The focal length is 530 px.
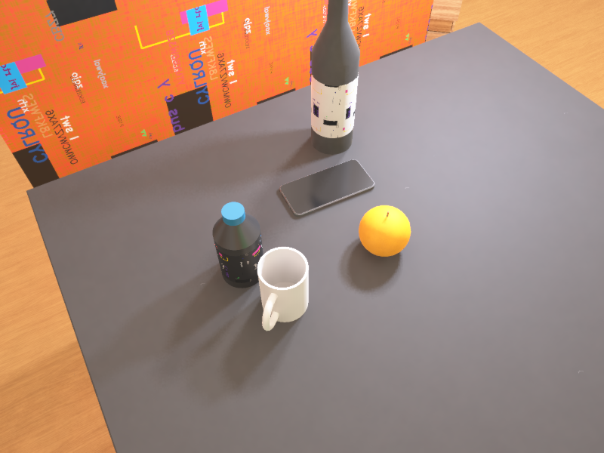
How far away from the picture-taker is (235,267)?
73.2 centimetres

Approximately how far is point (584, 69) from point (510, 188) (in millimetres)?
1837

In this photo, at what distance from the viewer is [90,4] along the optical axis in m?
0.906

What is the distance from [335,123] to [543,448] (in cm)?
56.0

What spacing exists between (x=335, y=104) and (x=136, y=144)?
52.2 cm

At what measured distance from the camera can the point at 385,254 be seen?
77.5 centimetres

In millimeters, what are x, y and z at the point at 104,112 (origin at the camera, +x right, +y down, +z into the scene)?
(-401, -231, 1066)

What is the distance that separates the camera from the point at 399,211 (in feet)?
2.555

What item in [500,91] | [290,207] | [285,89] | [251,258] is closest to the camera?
[251,258]

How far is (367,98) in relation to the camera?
1.039 m

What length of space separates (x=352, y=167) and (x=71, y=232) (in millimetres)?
477

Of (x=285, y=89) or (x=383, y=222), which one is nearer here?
(x=383, y=222)

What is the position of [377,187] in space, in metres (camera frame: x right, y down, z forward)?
(0.128, -0.066, 0.895)

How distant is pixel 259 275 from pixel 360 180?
0.297 m

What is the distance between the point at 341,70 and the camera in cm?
80.4

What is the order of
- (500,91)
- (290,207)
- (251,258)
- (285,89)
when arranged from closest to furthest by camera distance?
(251,258), (290,207), (500,91), (285,89)

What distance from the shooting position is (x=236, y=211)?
2.245 ft

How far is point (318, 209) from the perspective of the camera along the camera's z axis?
33.94 inches

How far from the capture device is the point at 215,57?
1.109 meters

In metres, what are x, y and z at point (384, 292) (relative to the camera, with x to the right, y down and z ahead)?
(0.121, 0.097, 0.770)

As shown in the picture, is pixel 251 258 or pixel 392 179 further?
pixel 392 179

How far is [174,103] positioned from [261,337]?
0.628 m

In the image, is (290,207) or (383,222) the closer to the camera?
(383,222)
